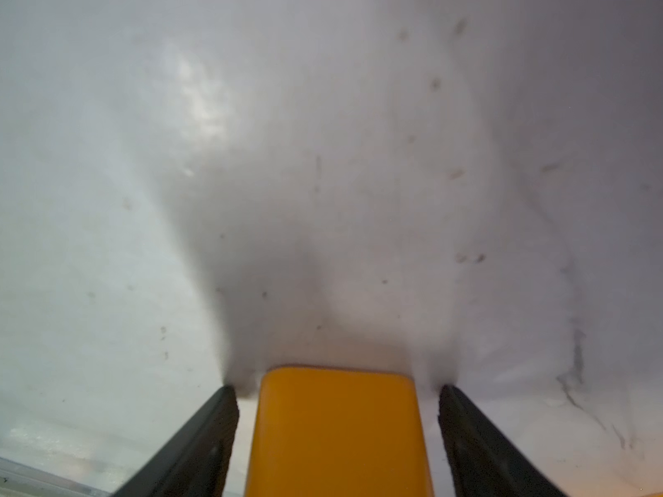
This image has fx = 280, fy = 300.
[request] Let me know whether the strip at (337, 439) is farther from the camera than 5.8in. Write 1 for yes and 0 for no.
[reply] 0
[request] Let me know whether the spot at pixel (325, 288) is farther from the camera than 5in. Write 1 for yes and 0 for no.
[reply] 0
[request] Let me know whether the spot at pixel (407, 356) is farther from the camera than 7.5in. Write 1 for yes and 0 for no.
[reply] 0
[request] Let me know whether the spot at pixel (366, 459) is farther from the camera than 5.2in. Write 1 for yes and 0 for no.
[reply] 0
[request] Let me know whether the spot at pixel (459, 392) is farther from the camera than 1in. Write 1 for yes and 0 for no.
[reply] 1
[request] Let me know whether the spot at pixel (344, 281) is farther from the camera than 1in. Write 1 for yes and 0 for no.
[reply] 1
